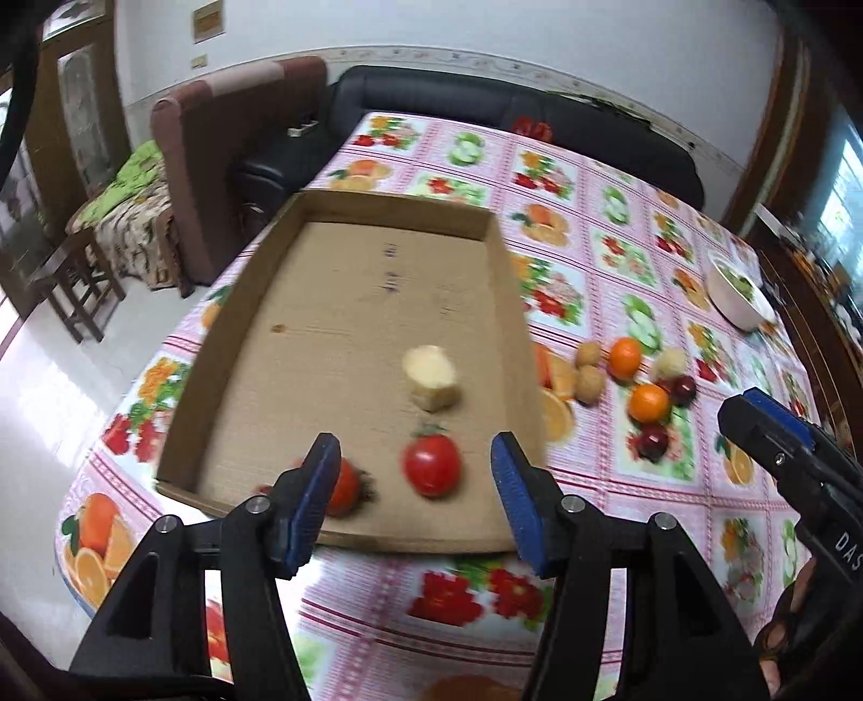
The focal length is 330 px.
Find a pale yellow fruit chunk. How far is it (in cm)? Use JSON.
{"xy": [431, 375], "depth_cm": 19.6}
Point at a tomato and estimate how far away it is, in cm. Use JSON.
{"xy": [431, 467], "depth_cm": 16.2}
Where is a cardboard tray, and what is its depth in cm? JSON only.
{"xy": [513, 345], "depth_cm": 23.0}
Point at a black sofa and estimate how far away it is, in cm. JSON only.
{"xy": [485, 102], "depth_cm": 109.9}
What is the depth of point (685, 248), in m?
0.400
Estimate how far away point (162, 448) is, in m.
0.140
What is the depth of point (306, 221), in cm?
32.8
